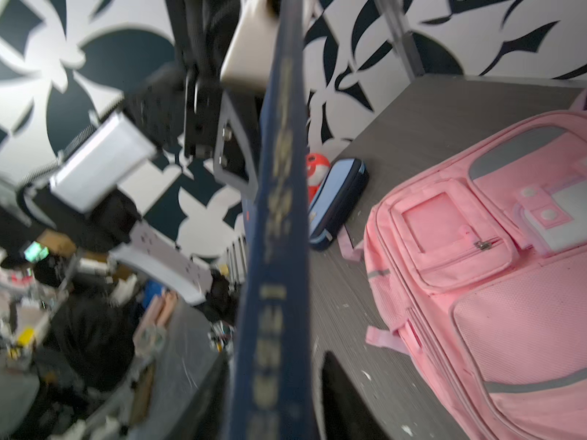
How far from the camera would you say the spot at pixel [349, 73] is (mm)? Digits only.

732

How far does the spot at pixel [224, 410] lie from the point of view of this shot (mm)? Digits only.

66

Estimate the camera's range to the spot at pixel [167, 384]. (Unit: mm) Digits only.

660

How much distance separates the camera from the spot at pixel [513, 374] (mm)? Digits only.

247

